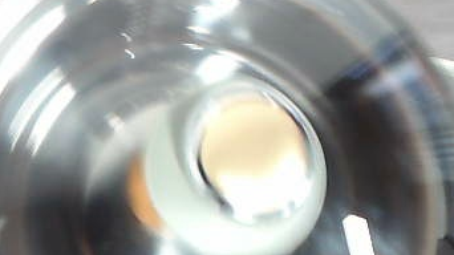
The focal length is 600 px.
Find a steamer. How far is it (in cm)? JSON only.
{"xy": [185, 178], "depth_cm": 21.1}
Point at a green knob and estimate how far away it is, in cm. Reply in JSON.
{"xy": [248, 158], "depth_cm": 20.8}
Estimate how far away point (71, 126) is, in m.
0.330
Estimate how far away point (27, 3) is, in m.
0.261
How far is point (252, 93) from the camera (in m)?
0.215
